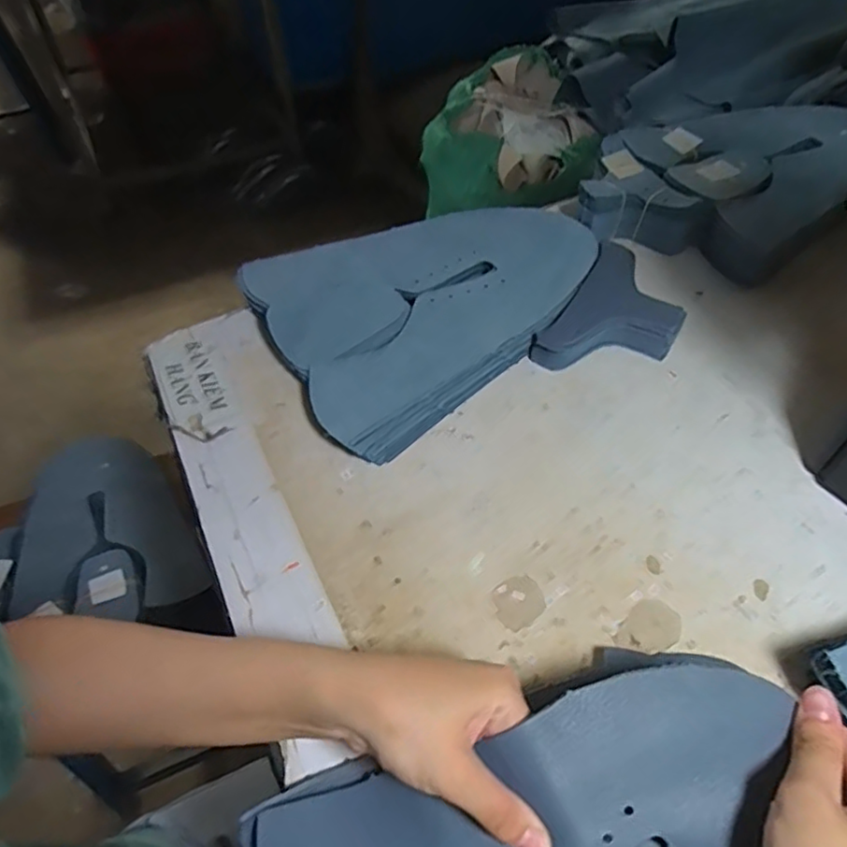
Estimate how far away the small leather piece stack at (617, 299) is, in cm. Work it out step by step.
Edge pixels: (630, 250), (547, 368)
Physical span ≈ 11.9 cm
Span in pixels = √((630 − 547)² + (368 − 250)²) = 144 px
Focal length ≈ 630 px
Distance from the camera = focal length × physical span / span in pixels = 630 × 11.9 / 144 = 52.1 cm
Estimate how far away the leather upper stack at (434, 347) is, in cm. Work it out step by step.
Edge pixels: (309, 404), (597, 240)
Physical span ≈ 27.7 cm
Span in pixels = √((597 − 309)² + (404 − 240)²) = 331 px
Distance from the camera = focal length × physical span / span in pixels = 630 × 27.7 / 331 = 52.7 cm
